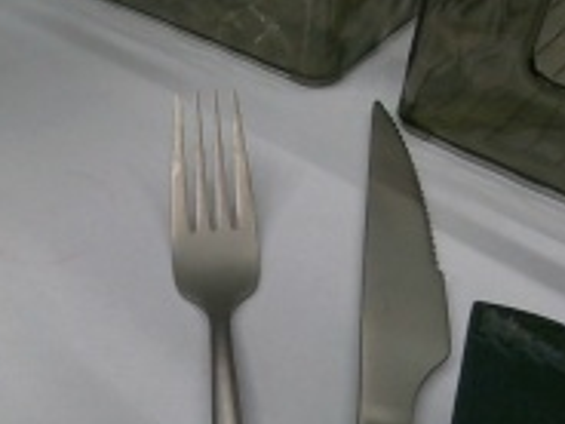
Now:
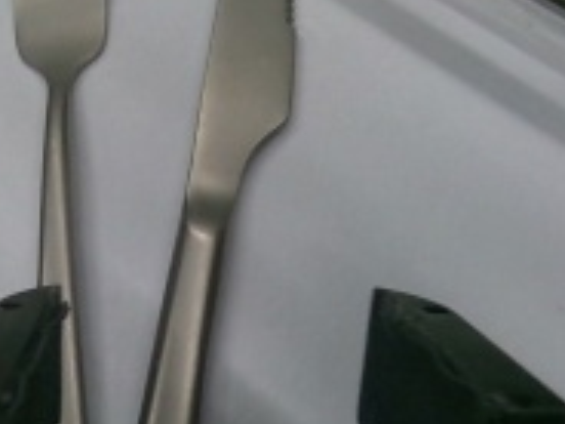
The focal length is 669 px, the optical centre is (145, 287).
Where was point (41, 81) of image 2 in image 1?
[201, 313]
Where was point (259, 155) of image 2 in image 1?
[425, 389]
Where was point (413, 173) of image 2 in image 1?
out of view
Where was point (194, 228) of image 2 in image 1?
out of view
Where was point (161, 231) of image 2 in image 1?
out of view
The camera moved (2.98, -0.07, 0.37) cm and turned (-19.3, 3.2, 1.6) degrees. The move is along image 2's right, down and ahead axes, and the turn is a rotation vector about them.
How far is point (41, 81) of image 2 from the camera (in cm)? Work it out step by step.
Match in image 1: (201, 313)
Lens distortion: small
With the camera's turn undone = (201, 313) rotated by (19.3, -3.2, -1.6) degrees = (162, 81)
Parallax in x = 162 - 41 = 121 px
Pixels from centre = 162 - 145 = 17 px
Depth = (focal length · move right - pixels from centre · move ahead) / parallax = (669 · 2.98 - 17 · 0.37) / 121 = (1993.62 - 6.29) / 121 = 1987.33 / 121 = 16.4 cm
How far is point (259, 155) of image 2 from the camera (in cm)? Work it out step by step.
Match in image 1: (425, 389)
Lens distortion: small
With the camera's turn undone = (425, 389) rotated by (19.3, -3.2, -1.6) degrees = (383, 154)
Parallax in x = 383 - 259 = 124 px
Pixels from centre = 383 - 145 = 238 px
Depth = (focal length · move right - pixels from centre · move ahead) / parallax = (669 · 2.98 - 238 · 0.37) / 124 = (1993.62 - 88.06) / 124 = 1905.56 / 124 = 15.4 cm
